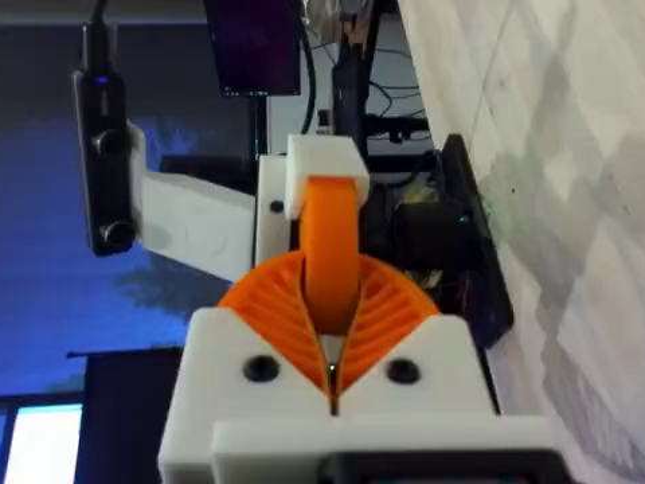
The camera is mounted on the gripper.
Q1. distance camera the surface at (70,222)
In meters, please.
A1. Around 2.272 meters.

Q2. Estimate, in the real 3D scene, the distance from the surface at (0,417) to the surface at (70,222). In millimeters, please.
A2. Best guess: 856 millimeters.

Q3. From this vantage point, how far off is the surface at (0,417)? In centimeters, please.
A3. That's 191.7 centimeters.

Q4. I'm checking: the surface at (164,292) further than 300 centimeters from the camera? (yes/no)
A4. No.

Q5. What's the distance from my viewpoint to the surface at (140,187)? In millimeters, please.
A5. I'd estimate 319 millimeters.

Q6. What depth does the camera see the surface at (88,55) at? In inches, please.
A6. It's roughly 11.2 inches from the lens.

